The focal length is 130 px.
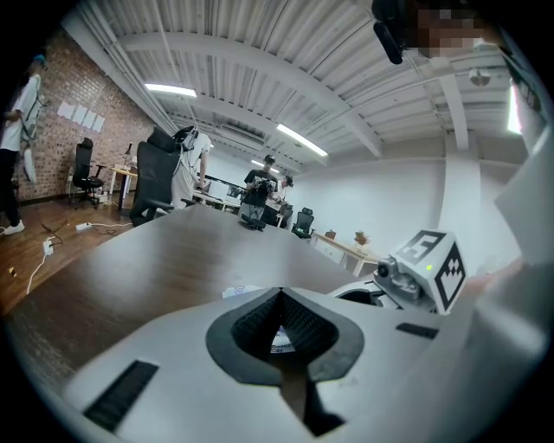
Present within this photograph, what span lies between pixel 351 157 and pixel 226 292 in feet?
12.203

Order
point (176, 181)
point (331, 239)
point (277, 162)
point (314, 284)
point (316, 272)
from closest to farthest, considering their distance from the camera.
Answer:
1. point (314, 284)
2. point (316, 272)
3. point (176, 181)
4. point (331, 239)
5. point (277, 162)

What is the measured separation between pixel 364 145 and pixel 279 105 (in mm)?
2101

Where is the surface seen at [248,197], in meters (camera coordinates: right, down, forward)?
(-0.413, -0.343, 1.790)

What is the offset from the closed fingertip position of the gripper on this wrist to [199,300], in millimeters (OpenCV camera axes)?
(-123, 61, 47)

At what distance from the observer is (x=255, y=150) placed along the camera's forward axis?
14.970 feet

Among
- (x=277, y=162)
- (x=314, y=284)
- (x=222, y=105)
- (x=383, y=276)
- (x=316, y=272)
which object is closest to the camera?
(x=383, y=276)

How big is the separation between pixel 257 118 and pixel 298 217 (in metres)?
2.864

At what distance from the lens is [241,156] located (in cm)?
492.4

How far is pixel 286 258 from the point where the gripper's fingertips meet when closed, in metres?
0.368

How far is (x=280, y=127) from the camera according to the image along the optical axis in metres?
2.129

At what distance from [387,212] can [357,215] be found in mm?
658

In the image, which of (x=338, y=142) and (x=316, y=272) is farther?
(x=338, y=142)

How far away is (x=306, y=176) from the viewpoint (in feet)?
14.799

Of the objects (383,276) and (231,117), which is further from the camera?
(231,117)

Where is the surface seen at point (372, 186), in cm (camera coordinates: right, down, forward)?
(193.0, -73.4, 229.7)

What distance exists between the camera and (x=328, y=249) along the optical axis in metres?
3.062

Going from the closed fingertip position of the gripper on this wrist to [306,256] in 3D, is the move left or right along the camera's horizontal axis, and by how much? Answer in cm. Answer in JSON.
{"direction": "right", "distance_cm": 12.2}

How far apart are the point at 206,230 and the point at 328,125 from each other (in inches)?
122.32

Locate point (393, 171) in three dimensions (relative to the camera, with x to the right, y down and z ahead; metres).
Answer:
(2.162, -0.951, 1.902)

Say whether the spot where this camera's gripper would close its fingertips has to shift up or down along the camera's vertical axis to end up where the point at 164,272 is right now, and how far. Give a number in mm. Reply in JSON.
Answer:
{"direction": "down", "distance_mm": 31}

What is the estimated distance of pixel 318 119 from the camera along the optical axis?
2231 mm

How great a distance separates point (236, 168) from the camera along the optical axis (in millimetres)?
5035

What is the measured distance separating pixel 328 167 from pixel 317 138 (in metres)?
0.973

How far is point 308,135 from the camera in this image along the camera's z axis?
2855 mm

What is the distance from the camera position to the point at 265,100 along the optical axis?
2.142 m

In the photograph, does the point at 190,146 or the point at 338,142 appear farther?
the point at 338,142
